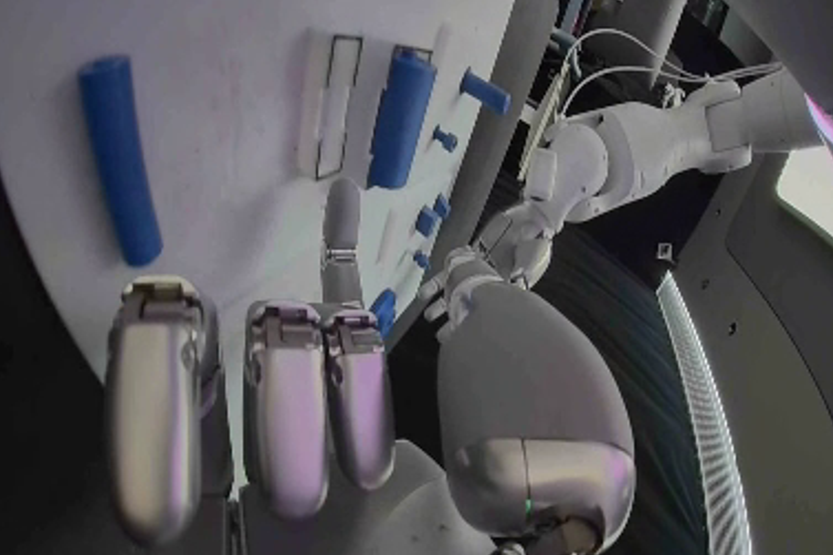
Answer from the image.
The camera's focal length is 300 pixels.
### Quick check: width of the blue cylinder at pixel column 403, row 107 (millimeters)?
Around 23 millimetres across.

